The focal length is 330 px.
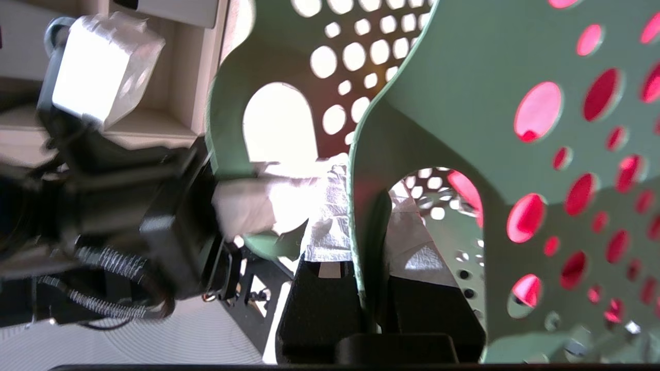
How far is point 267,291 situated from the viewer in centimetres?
56.2
